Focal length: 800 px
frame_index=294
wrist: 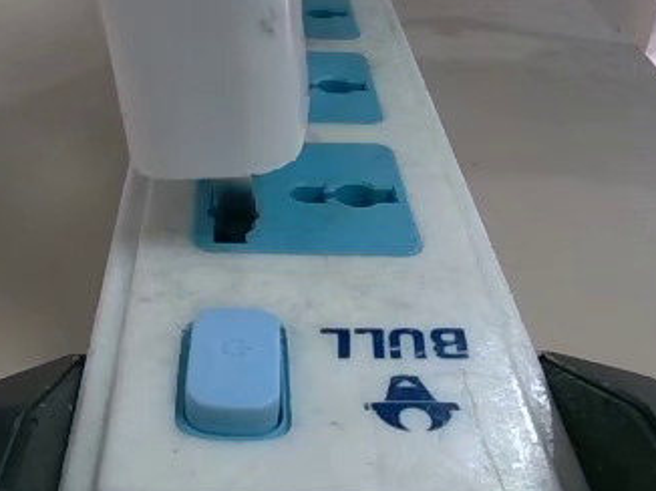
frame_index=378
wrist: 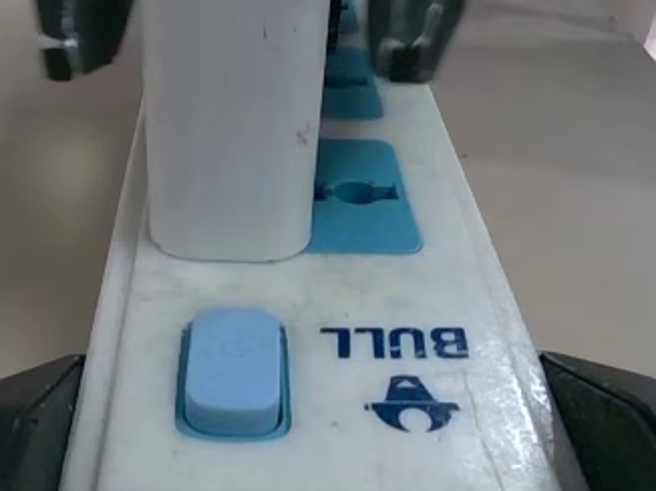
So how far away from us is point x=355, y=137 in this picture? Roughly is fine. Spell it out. one hundred thirty-eight millimetres
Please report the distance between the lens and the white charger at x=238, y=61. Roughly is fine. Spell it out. ninety-four millimetres
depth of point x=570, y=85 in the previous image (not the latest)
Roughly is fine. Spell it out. two hundred forty-seven millimetres
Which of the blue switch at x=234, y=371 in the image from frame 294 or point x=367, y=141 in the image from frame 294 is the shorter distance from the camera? the blue switch at x=234, y=371 in the image from frame 294
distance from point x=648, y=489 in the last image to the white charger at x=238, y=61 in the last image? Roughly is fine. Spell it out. sixty-two millimetres
